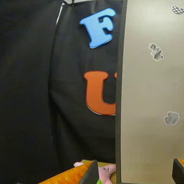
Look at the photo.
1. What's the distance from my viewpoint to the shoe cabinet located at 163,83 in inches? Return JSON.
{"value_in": 14.6}
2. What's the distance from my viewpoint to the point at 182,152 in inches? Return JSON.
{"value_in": 13.9}
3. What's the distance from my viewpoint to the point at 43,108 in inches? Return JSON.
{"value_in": 34.2}
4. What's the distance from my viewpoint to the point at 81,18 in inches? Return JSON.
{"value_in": 37.1}
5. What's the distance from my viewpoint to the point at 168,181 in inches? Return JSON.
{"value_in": 14.3}
